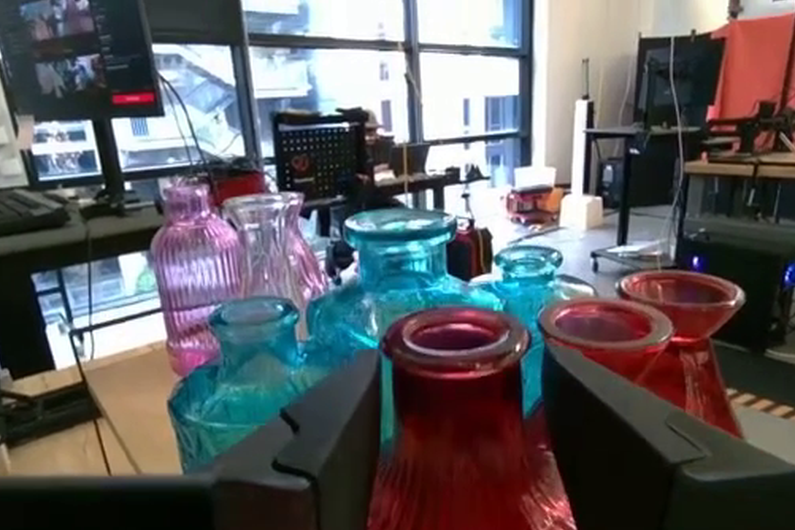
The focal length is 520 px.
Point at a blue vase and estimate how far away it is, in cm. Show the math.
Location: (237, 391)
Opposite edges: (171, 415), (294, 329)
Span in pixels = √((294 - 171)² + (415 - 329)²) = 150 px
Real span ≈ 4.8 cm
Distance from the camera = focal length · real span / span in pixels = 520 · 4.8 / 150 = 16.6 cm
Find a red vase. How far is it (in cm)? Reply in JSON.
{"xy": [470, 508], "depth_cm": 9.8}
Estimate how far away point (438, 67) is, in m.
4.48
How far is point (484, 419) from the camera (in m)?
0.10
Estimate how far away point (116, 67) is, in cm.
99.4
